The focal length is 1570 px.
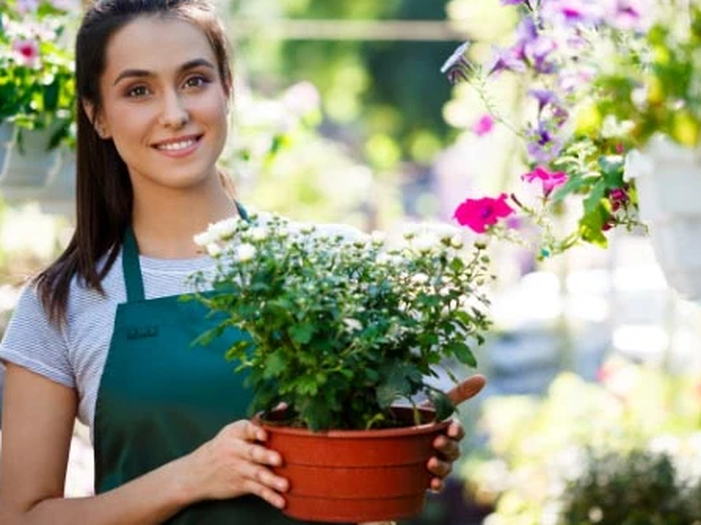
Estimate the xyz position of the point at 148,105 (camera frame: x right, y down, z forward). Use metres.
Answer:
(-0.28, -0.21, 2.16)

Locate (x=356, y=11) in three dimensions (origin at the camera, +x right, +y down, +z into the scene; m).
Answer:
(0.07, -2.91, 18.29)

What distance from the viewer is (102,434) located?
2214mm

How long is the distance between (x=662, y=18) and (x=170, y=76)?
3.41 feet

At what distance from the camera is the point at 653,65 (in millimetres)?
1322

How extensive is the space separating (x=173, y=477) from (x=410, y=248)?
0.46 metres

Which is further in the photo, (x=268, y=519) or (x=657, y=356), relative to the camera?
(x=657, y=356)

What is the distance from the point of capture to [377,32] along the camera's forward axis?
1150 centimetres

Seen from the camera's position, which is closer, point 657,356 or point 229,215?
point 229,215

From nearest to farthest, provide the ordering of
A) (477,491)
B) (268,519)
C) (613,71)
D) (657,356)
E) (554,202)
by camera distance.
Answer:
(613,71)
(554,202)
(268,519)
(477,491)
(657,356)

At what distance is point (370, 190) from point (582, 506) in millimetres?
8517

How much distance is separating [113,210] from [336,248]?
23.6 inches

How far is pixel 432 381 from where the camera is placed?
85.7 inches

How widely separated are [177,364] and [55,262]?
0.28 meters

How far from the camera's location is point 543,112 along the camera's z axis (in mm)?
1825

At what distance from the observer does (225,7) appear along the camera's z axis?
5512 mm

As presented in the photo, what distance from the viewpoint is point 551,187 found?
186cm

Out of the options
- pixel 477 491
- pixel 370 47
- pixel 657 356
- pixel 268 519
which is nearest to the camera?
pixel 268 519

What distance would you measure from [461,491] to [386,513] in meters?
6.43

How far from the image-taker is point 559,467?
4.53 m

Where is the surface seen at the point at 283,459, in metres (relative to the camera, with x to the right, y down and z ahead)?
(-0.08, 0.23, 1.84)

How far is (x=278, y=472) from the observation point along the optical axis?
1.85 meters

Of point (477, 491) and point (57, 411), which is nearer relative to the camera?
point (57, 411)
